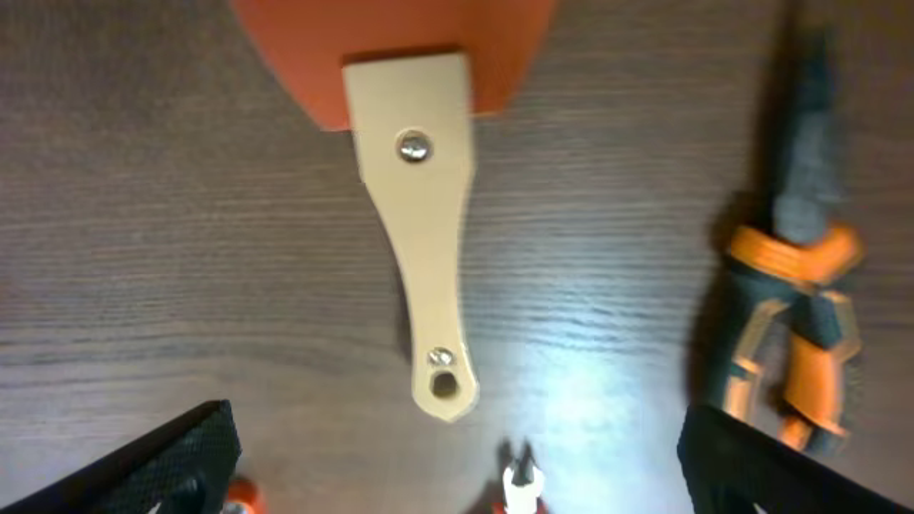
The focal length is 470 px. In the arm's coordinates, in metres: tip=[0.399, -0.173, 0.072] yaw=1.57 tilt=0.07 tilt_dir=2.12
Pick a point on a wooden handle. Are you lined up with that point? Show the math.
Wooden handle: pixel (407, 93)
Going straight down, the gripper lands at: (442, 283)
Error right in the picture ≈ -0.010 m
Error up in the picture ≈ 0.060 m
Picture right, in the arm's axes = (cos(yaw), sin(yaw)) = (cos(1.57), sin(1.57)) = (0.001, 1.000)
Picture up, in the arm's axes = (-sin(yaw), cos(yaw)) = (-1.000, 0.001)
Move = error right * picture right + error up * picture up = -0.010 * (0.001, 1.000) + 0.060 * (-1.000, 0.001) = (-0.060, -0.010) m
New position = tip + move = (0.399, -0.173) + (-0.060, -0.010) = (0.339, -0.183) m
Length of the move = sqrt((-0.060)^2 + (-0.010)^2) = 0.061 m
Lined up (within 0.02 m)? 0.061 >= 0.02, so no
